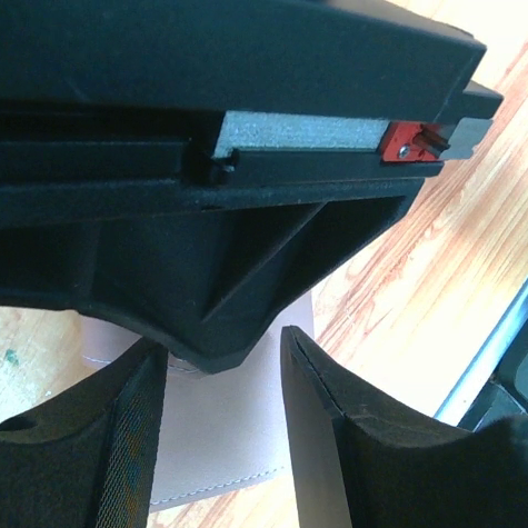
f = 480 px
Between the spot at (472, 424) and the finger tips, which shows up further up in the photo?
the finger tips

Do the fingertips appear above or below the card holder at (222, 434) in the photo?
above

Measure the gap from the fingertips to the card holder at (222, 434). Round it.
0.04 meters

